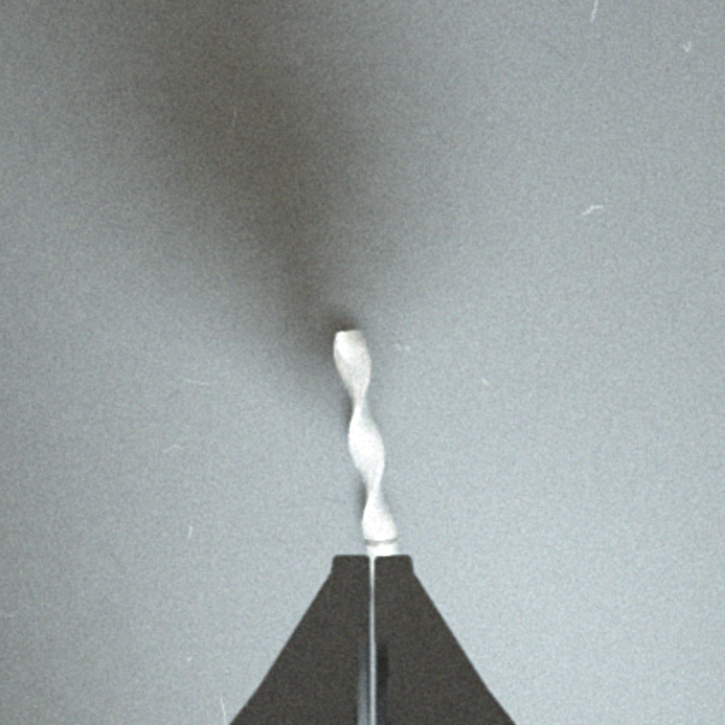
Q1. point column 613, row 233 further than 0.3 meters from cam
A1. no

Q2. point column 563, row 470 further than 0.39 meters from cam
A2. no

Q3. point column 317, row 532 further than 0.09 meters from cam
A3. yes

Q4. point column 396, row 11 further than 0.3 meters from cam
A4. no

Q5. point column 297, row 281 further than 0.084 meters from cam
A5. yes

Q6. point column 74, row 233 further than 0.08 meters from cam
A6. yes

